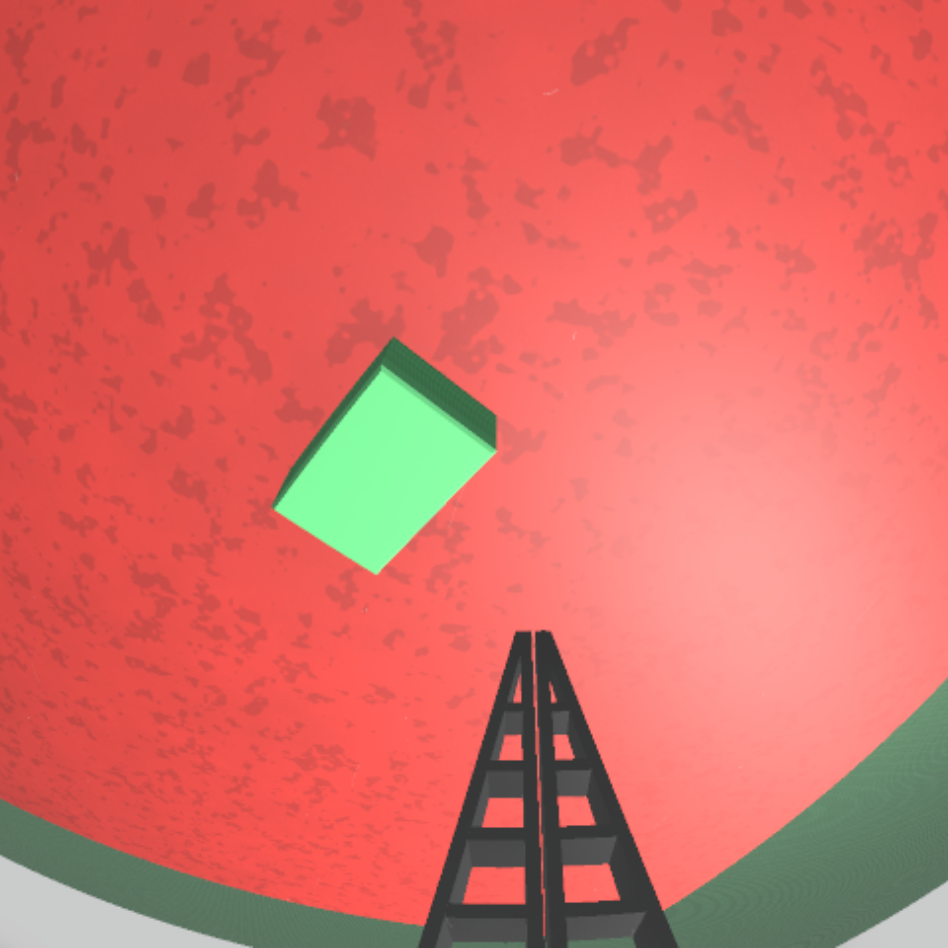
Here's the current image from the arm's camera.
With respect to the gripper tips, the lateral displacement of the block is 0.040 m left.
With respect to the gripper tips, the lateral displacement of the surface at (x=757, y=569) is 0.092 m right.
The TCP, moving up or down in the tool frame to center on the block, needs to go 0.032 m up.
